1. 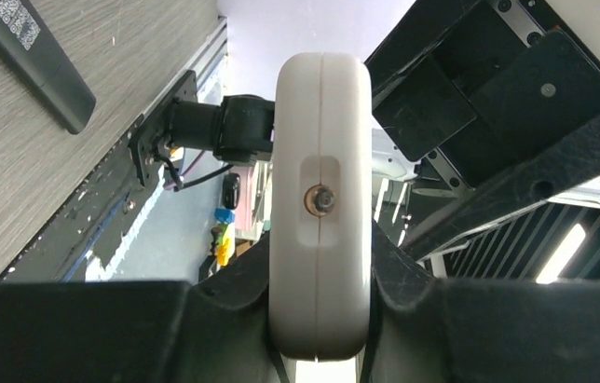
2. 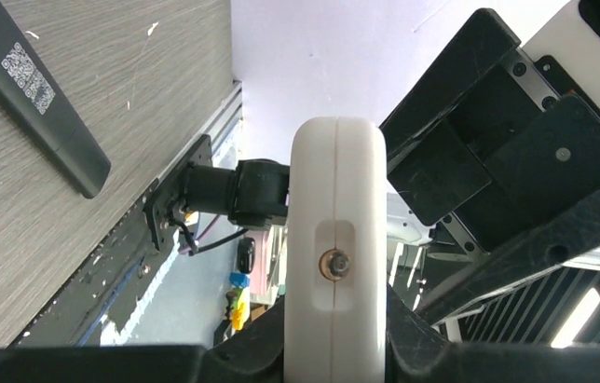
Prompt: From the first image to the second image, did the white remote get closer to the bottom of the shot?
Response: Yes

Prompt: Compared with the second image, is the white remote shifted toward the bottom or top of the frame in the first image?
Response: Top

